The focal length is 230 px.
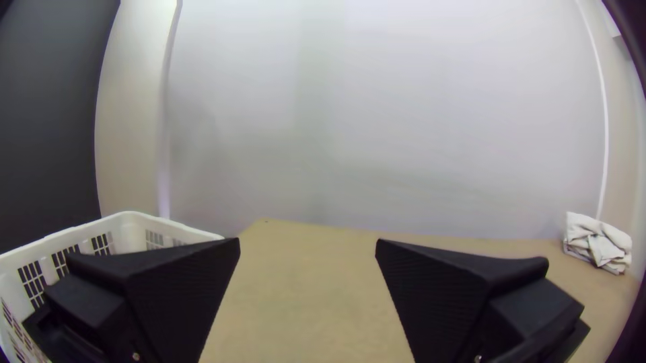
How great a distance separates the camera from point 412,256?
0.248 feet

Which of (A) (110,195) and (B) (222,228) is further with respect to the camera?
(A) (110,195)

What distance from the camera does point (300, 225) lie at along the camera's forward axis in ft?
1.880

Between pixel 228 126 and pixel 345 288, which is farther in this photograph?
pixel 228 126

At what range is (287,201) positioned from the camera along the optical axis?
2.222ft

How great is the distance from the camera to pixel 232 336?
21.0 centimetres

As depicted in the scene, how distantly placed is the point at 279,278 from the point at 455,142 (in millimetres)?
569

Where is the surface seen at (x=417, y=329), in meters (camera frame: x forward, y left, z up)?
(0.066, -0.041, -0.053)

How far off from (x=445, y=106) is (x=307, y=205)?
19.24 inches

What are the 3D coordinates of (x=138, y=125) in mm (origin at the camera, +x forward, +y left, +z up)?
(692, 641, 231)

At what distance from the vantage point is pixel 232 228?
71.8 centimetres

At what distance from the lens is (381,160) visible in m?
0.608

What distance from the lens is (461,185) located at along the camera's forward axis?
56.3 centimetres

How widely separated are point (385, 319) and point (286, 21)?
2.424 ft

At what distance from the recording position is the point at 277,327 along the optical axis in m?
0.235

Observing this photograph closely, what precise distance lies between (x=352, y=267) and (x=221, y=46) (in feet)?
2.344

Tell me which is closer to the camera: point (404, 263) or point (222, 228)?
point (404, 263)
